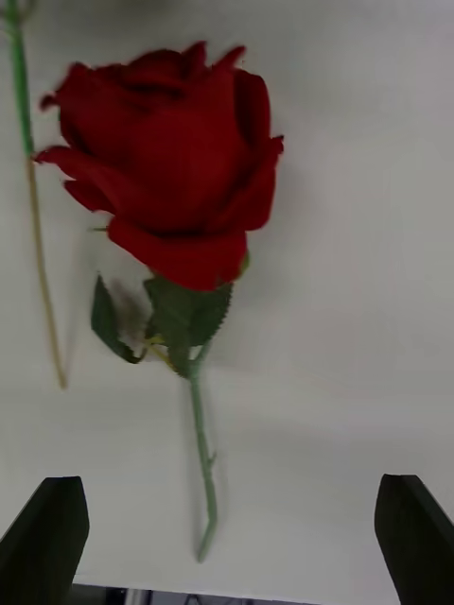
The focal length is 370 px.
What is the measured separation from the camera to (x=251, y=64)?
0.154 meters

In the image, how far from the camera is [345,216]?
174mm

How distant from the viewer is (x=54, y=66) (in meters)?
0.159

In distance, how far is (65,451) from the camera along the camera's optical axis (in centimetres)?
23.8

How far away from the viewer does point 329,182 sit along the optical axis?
16.9cm

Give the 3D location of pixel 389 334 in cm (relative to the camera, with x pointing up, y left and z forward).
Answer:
(-1.6, -8.7, 19.4)

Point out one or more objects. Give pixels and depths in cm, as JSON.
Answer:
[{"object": "rose", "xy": [170, 162], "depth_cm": 11.4}]

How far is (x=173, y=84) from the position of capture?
0.350 feet

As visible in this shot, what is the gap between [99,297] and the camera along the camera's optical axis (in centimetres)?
18.0

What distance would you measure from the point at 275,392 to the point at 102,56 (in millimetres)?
184

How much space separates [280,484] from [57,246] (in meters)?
0.195

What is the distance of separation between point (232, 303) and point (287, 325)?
31 mm

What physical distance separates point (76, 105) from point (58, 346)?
13.6 centimetres

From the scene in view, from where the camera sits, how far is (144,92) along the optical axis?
0.362 ft

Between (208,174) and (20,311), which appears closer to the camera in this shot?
(208,174)

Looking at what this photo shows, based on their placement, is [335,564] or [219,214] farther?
[335,564]

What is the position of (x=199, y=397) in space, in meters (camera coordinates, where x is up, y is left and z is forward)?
(-0.054, 0.013, 0.215)
